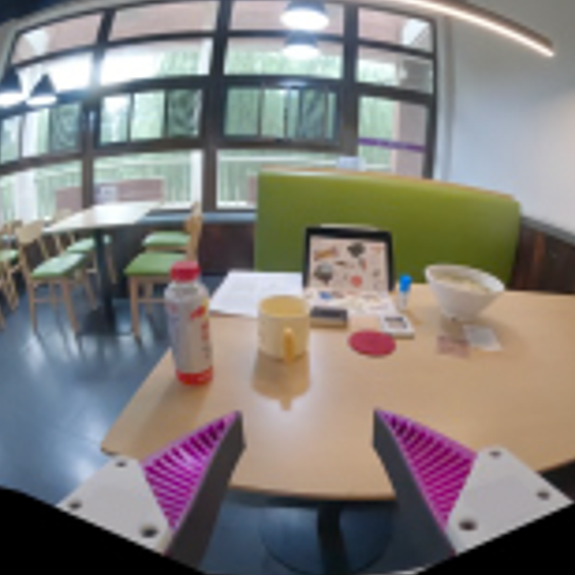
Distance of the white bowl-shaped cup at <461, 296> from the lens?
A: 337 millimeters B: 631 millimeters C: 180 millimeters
B: 631 millimeters

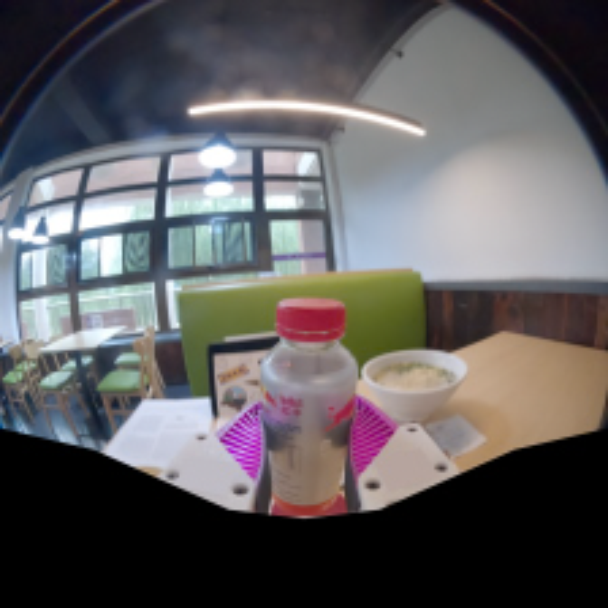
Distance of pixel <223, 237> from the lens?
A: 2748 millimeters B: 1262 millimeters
A: 2748 millimeters

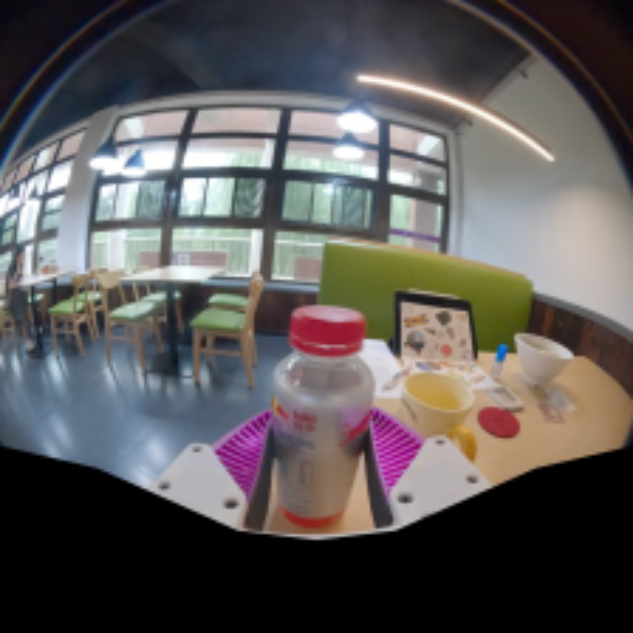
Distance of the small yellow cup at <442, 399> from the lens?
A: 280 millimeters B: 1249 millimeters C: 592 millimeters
A: 280 millimeters

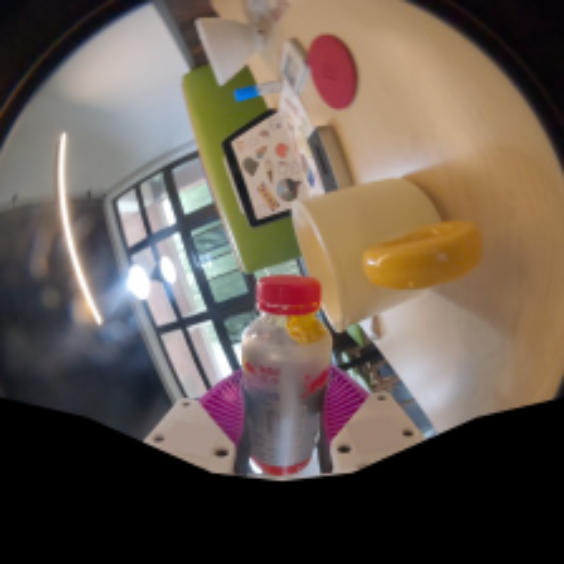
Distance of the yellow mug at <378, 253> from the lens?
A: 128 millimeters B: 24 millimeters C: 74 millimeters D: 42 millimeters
C: 74 millimeters

